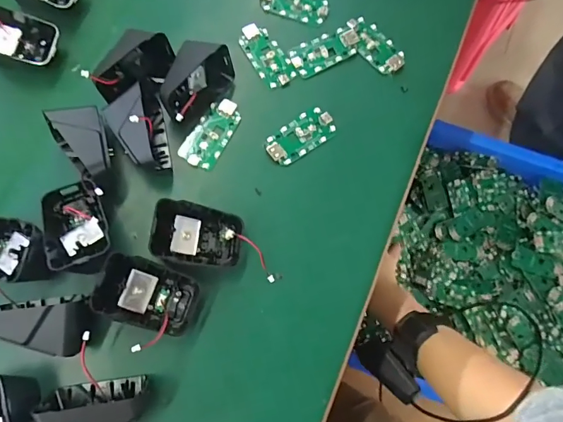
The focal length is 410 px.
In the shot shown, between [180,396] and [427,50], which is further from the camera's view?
[427,50]

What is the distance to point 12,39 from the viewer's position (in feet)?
1.158

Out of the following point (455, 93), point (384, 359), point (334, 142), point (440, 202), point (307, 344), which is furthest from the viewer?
point (455, 93)

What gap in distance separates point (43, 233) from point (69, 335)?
2.92 inches

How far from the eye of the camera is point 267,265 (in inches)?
12.70

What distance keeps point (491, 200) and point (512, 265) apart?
10.6cm

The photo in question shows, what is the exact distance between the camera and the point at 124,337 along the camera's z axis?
29.9 centimetres

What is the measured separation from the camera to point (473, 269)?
2.048ft

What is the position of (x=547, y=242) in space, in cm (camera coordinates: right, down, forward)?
(38.4, 4.6, 61.7)

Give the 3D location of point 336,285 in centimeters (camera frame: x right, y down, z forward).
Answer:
(4.3, 5.9, 32.5)

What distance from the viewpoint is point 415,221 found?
64.4cm

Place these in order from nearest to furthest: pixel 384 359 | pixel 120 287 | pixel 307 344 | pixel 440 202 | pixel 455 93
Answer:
pixel 120 287 < pixel 307 344 < pixel 384 359 < pixel 440 202 < pixel 455 93

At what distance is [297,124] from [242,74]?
0.069m

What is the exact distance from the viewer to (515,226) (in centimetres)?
64.5

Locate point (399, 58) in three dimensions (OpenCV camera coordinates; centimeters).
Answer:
(10.8, -13.9, 38.6)

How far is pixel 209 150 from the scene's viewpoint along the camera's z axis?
0.345 meters

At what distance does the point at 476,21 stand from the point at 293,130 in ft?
2.975

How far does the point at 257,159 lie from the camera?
0.347 meters

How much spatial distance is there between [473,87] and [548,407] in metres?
1.111

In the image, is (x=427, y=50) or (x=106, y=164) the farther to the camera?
(x=427, y=50)

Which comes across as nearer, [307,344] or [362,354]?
[307,344]

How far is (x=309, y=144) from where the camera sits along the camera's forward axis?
0.355 metres

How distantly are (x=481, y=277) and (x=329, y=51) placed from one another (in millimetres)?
418
